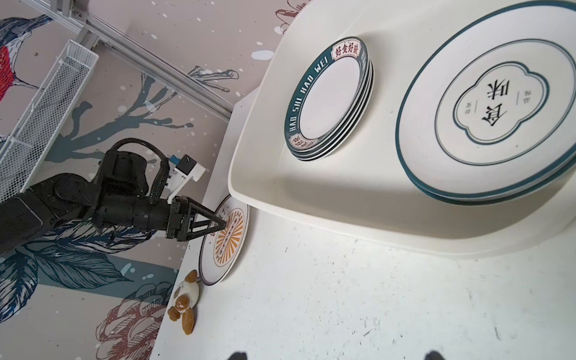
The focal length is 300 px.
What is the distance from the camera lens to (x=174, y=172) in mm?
605

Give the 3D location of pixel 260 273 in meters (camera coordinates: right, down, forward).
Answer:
(-0.039, 0.138, 0.471)

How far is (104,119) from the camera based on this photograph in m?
0.809

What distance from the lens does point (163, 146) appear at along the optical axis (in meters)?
0.874

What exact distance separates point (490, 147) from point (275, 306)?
32.1 centimetres

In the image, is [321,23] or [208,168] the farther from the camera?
[208,168]

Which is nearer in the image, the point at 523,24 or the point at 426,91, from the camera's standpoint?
the point at 523,24

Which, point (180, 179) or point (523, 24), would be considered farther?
point (180, 179)

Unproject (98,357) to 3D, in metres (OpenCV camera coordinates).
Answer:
(-0.417, 0.374, 0.721)

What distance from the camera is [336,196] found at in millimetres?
390

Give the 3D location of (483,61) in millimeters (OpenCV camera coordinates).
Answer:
(198, -113, 278)

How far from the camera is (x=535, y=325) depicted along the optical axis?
0.570ft

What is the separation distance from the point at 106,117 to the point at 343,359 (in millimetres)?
781

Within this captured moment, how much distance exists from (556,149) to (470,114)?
88mm

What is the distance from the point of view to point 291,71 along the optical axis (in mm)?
542

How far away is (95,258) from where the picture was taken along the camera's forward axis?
751 millimetres

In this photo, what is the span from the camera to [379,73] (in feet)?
1.367

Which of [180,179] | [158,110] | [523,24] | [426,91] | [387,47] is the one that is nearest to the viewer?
[523,24]

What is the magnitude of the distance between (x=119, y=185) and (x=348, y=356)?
1.607 feet

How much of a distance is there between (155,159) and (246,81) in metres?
0.312

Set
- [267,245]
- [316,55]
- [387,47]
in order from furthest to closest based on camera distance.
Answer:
[316,55] > [267,245] > [387,47]

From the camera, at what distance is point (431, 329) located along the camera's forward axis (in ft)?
0.757

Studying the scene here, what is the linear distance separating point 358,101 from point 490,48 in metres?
0.159
